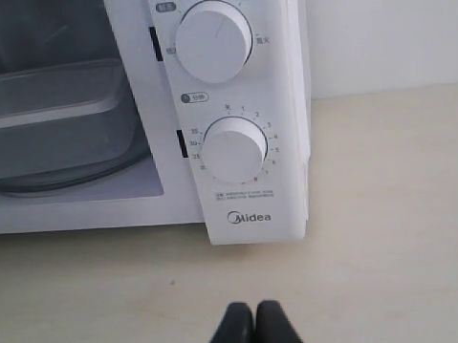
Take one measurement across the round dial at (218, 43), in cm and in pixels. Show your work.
True span ≈ 4.3 cm
Edge pixels: (180, 24), (247, 58)
Apparent span = √((247 - 180)² + (58 - 24)²) = 75 px
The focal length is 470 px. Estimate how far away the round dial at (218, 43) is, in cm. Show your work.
Depth = focal length · true span / apparent span = 470 · 4.3 / 75 = 26.9 cm
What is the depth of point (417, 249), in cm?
38.8
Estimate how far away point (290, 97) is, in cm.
31.6
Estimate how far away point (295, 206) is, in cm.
37.6
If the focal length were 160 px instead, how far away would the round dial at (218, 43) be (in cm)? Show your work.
Depth = focal length · true span / apparent span = 160 · 4.3 / 75 = 9.2 cm
